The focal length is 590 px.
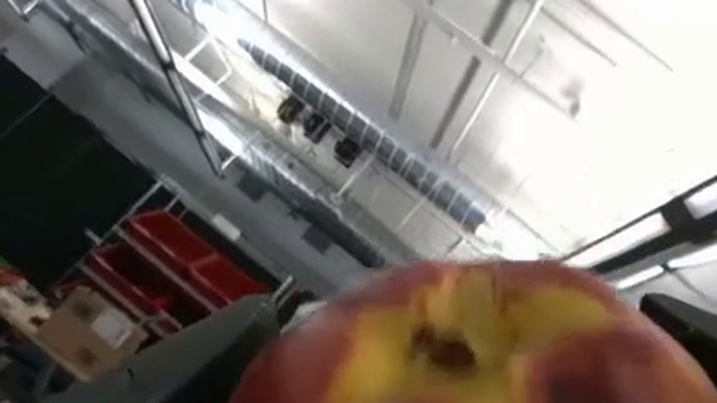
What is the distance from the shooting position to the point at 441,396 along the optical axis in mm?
66

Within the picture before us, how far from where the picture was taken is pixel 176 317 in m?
4.20

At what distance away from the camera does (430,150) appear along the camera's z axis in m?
4.15

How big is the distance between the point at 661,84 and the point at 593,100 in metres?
0.40

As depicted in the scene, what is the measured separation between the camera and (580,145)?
3216 mm

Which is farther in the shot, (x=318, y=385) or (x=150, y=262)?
(x=150, y=262)

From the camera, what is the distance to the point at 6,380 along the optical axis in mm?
3477

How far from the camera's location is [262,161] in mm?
5139

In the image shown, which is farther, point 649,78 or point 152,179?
point 152,179

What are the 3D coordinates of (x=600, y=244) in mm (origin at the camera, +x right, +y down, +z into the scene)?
(995, 178, 2311)

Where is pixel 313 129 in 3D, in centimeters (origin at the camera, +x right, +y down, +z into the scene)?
(-35.4, -58.5, 486.5)

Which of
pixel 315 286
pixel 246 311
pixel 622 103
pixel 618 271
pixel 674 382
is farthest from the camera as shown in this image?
pixel 315 286

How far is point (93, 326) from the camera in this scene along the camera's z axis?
258.0 centimetres

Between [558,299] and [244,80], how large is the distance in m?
5.11

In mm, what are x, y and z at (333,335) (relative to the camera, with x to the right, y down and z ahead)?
(-3, 17, 76)

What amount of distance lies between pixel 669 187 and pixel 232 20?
3.08 m

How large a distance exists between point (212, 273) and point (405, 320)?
4442 mm

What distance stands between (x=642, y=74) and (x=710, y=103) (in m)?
0.33

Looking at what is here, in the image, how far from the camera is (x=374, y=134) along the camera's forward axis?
164.59 inches

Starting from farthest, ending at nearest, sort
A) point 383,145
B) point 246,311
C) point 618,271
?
1. point 383,145
2. point 618,271
3. point 246,311

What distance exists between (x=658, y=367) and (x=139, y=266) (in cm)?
447.7

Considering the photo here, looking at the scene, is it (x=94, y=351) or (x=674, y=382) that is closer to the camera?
(x=674, y=382)

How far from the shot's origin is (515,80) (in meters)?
3.05
